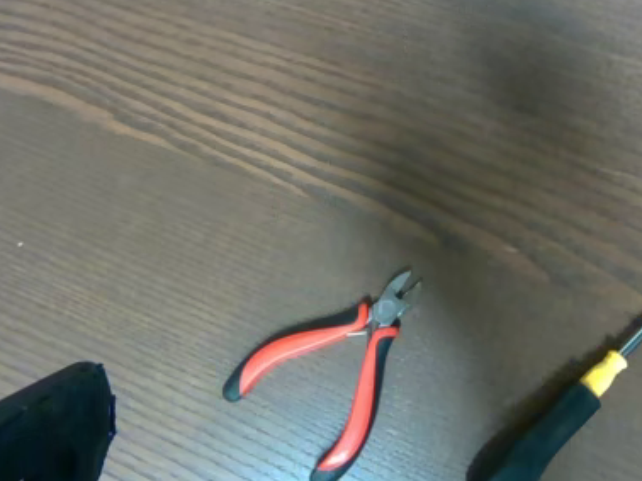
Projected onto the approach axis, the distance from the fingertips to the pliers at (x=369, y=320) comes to 0.154 m.
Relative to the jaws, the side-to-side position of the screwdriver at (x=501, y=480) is 0.055 m right.
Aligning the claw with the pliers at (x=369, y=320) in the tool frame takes 0.006 m left and 0.104 m down.
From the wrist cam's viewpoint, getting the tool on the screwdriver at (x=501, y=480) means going down.
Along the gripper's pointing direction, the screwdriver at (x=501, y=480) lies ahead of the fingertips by 0.099 m.
